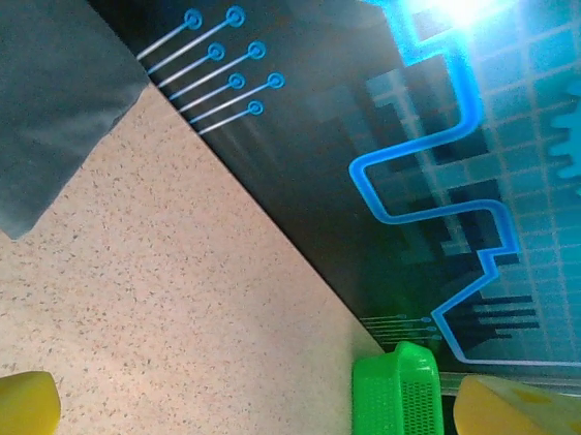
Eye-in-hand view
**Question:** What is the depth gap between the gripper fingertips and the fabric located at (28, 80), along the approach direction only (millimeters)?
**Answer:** 248

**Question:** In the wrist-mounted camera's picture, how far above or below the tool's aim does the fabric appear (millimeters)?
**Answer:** up by 49

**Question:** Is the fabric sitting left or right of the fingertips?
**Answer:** left

